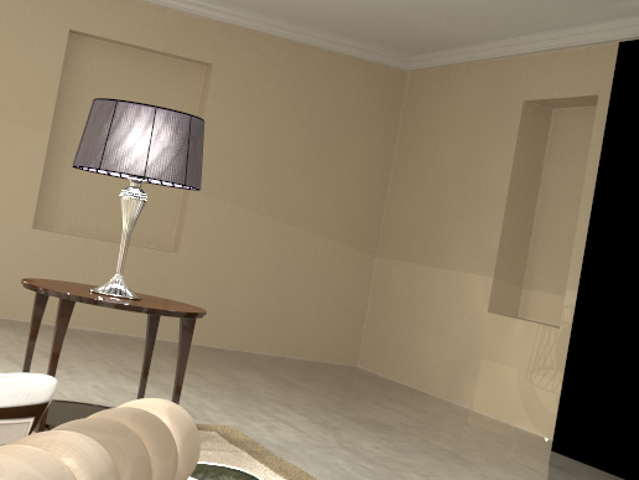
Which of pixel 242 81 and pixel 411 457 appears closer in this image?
pixel 411 457

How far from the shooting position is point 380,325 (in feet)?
26.3

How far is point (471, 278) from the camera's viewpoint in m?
7.10

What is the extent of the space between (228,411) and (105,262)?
2569 mm

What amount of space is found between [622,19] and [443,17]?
3.79 feet

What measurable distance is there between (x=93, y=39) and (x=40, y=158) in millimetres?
912

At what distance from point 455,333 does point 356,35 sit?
2.26 metres

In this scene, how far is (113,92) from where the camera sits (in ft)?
24.3

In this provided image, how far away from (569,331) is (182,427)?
4.96m

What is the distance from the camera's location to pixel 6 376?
4.00ft

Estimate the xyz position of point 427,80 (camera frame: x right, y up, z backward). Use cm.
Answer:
(78, 116, -799)

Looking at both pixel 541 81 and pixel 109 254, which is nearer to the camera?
pixel 541 81

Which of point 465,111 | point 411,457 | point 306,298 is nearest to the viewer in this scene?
point 411,457

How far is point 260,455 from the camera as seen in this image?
4.09 metres

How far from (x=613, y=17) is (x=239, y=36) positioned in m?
2.64

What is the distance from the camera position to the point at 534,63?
22.5 ft

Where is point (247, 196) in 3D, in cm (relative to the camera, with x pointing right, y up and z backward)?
(-51, 31, -774)

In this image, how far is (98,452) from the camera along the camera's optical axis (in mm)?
1182

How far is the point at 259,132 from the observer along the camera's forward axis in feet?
25.4

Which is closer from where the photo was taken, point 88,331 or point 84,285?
point 84,285

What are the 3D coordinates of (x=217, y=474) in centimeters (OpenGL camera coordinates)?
(-21, -48, -224)

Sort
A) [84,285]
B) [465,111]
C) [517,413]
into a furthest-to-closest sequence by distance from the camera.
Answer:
[465,111] > [517,413] > [84,285]

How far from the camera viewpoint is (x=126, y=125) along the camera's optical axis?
3741 mm
